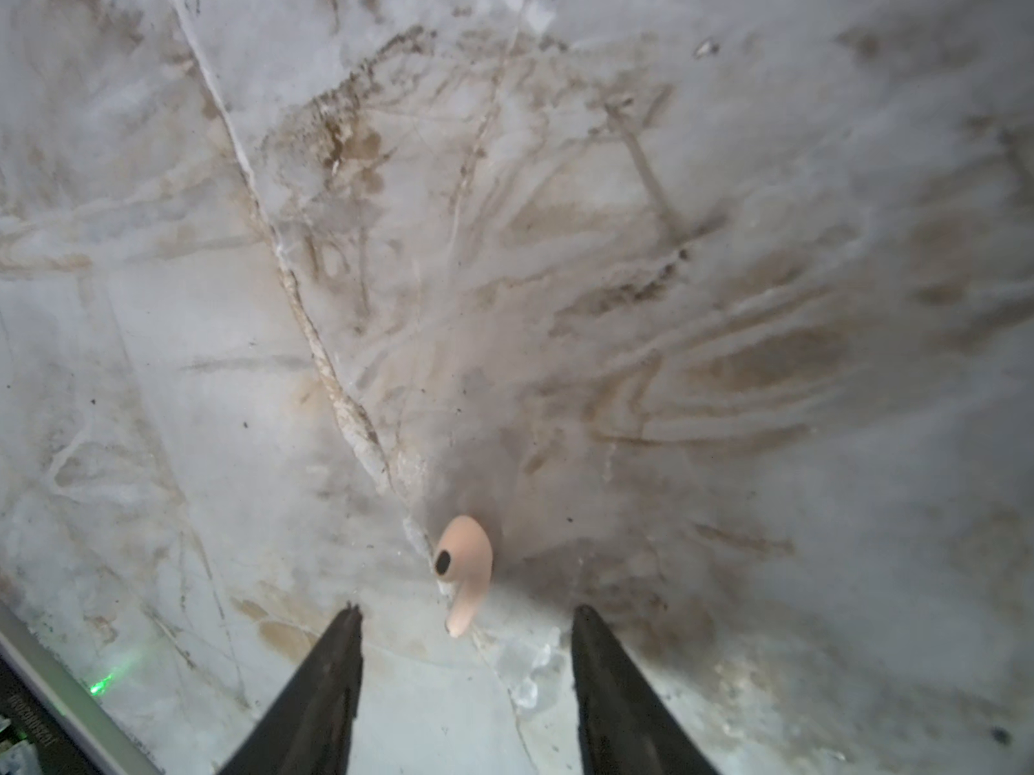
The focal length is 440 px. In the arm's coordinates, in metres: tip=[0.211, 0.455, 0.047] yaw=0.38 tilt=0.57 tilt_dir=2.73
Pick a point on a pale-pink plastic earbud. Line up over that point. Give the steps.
Pale-pink plastic earbud: pixel (463, 573)
Going straight down, the gripper lands at: (498, 577)
Gap right in the image ≈ -0.008 m
Gap up in the image ≈ 0.002 m
Image right, in the arm's axes = (cos(yaw), sin(yaw)) = (cos(0.38), sin(0.38)) = (0.929, 0.371)
Image up, in the arm's axes = (-sin(yaw), cos(yaw)) = (-0.371, 0.929)
Move = gap right * image right + gap up * image up = -0.008 * (0.929, 0.371) + 0.002 * (-0.371, 0.929) = (-0.008, -0.001) m
New position = tip + move = (0.211, 0.455) + (-0.008, -0.001) = (0.203, 0.454) m
Distance to move = sqrt((-0.008)^2 + (-0.001)^2) = 0.008 m
Already lined up (within 0.02 m)? 0.008 < 0.02, so yes
